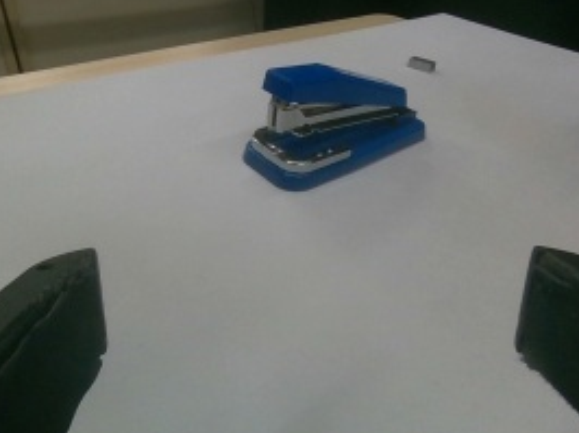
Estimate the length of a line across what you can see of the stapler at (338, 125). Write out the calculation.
Physical size ≈ 6.7 cm
Opposite edges: (323, 181), (353, 74)
Apparent size = √((353 − 323)² + (181 − 74)²) = 111 px
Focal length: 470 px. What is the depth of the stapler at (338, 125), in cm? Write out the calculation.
Distance = focal length × physical size ÷ apparent size = 470 × 6.7 ÷ 111 = 28.4 cm
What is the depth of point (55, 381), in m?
0.073
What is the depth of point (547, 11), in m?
0.831
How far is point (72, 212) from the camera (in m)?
0.258
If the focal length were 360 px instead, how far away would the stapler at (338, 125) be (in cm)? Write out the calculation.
Distance = focal length × physical size ÷ apparent size = 360 × 6.7 ÷ 111 = 21.7 cm
